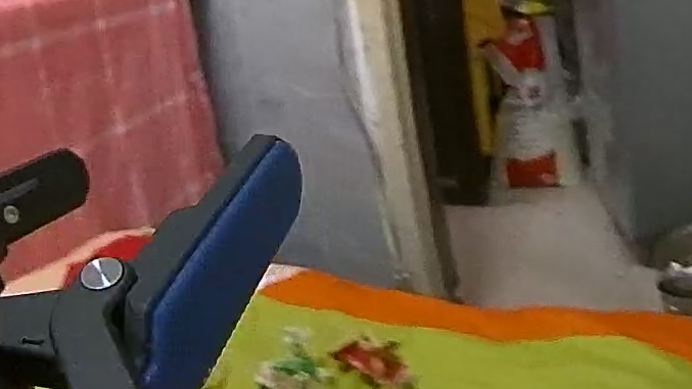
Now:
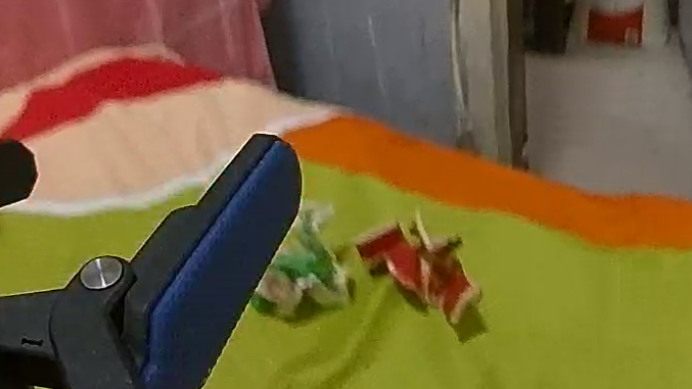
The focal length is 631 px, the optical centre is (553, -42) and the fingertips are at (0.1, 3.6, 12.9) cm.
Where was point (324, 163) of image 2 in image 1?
[296, 304]
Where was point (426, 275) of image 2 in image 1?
[379, 367]
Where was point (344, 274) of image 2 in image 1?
[326, 373]
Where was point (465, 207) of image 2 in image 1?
[400, 326]
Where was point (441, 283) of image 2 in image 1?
[388, 370]
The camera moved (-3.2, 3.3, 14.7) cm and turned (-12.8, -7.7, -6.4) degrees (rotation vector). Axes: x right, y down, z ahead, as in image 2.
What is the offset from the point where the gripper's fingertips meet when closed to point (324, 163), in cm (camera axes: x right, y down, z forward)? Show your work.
Match in image 1: (296, 304)
Lens distortion: too large to triangulate
Estimated depth ~ 30.8 cm
Right of the camera ~ -12.2 cm
Down from the camera ~ 11.0 cm
From the fingertips = (right, down, depth) - fingertips = (-12.2, 11.0, 30.8) - (0.1, 3.6, 12.9) = (-12.3, 7.4, 17.9) cm
Between the fingers? no
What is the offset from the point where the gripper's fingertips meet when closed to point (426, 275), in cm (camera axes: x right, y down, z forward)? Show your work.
Match in image 1: (379, 367)
Lens distortion: too large to triangulate
Estimated depth ~ 23.5 cm
Right of the camera ~ -5.3 cm
Down from the camera ~ 13.2 cm
From the fingertips = (right, down, depth) - fingertips = (-5.3, 13.2, 23.5) - (0.1, 3.6, 12.9) = (-5.4, 9.6, 10.6) cm
Between the fingers? no
